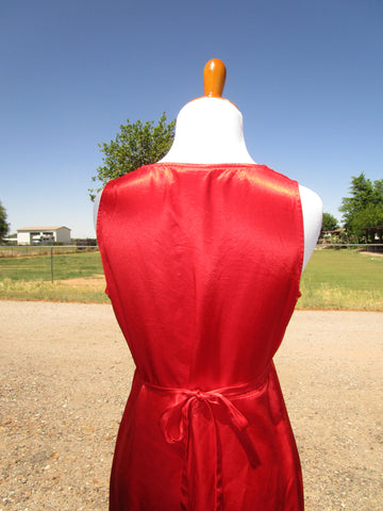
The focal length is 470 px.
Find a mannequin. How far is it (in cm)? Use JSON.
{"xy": [227, 144], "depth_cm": 80.0}
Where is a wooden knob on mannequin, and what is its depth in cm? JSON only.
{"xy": [214, 78], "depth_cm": 86.0}
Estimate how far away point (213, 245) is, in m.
0.691
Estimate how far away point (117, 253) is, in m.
0.723
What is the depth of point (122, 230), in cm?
71.9
